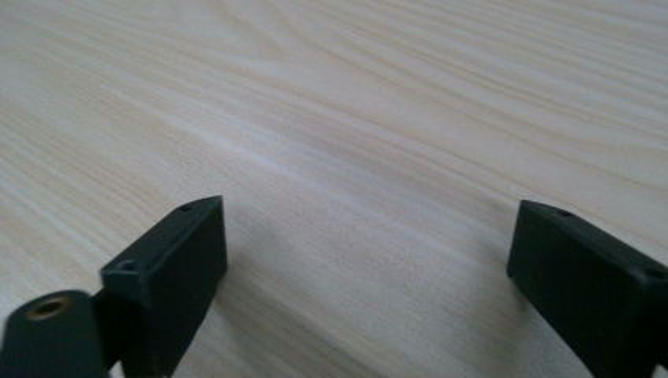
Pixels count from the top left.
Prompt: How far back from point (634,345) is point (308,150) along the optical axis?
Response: 63 mm

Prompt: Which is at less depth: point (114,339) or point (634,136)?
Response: point (114,339)

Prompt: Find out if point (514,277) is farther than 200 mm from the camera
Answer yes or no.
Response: no

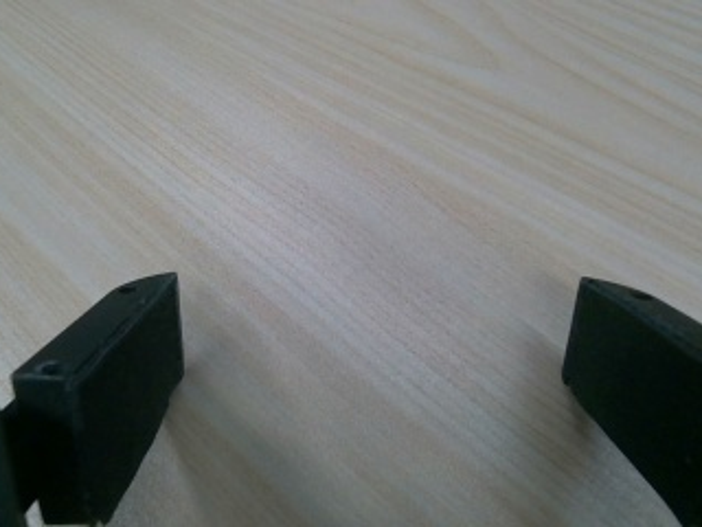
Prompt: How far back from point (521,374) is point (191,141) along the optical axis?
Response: 27 mm

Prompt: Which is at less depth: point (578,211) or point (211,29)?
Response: point (578,211)

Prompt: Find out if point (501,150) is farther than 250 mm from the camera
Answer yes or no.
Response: no

